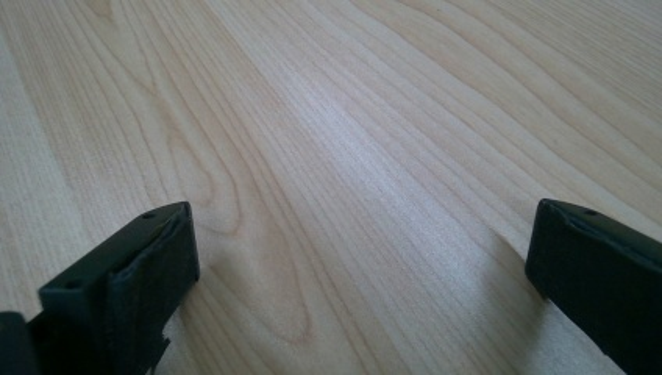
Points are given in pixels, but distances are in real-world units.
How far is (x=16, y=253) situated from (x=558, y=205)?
0.144 m

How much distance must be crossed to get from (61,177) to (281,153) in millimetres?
72

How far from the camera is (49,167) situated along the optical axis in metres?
0.111

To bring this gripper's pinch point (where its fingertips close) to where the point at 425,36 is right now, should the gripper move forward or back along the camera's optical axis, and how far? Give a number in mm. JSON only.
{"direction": "forward", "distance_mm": 27}

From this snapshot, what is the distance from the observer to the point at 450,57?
5.26 inches

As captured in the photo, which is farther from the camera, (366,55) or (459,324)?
(366,55)

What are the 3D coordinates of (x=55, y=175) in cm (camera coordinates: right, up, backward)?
(-8.9, 0.4, -10.9)

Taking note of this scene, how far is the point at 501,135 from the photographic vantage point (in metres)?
0.116

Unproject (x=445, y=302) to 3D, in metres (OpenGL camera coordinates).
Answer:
(0.031, -0.031, -0.091)

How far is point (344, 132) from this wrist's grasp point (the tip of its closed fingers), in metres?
0.026

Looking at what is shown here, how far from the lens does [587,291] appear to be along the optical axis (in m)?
0.068

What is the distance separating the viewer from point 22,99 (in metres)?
0.124

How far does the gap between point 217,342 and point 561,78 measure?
5.84 inches

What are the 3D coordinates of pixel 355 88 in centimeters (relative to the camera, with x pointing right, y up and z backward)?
(0.9, 3.7, -12.6)

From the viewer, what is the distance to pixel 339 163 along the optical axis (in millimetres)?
111

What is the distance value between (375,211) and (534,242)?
0.139 ft

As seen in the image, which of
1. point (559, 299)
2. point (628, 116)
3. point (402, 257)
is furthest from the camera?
point (628, 116)

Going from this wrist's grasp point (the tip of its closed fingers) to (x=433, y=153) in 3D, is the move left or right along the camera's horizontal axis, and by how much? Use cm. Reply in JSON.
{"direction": "right", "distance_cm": 2.5}

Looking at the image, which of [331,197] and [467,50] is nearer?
[331,197]

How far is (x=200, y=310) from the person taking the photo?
0.296 ft

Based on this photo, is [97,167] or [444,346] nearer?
[444,346]

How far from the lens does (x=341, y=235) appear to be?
0.327ft

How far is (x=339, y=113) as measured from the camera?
0.121 m

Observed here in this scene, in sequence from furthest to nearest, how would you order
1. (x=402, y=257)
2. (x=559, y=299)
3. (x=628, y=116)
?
1. (x=628, y=116)
2. (x=402, y=257)
3. (x=559, y=299)

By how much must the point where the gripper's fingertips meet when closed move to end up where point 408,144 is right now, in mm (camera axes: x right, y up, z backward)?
(17, 21, -2)

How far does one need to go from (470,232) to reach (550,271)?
1.02 inches

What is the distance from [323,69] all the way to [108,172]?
83 mm
